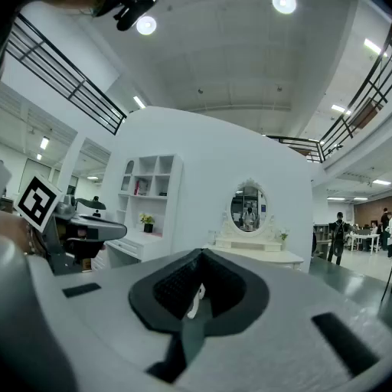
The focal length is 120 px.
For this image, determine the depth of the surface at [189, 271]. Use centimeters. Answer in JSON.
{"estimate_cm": 8.4}

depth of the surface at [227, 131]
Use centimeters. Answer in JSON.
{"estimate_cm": 166.5}

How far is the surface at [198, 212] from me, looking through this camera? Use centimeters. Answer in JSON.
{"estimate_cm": 153.8}

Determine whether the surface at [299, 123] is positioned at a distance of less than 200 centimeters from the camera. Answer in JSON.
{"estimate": false}

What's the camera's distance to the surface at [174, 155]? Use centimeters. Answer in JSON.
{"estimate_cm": 155.4}

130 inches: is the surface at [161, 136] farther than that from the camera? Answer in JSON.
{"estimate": false}

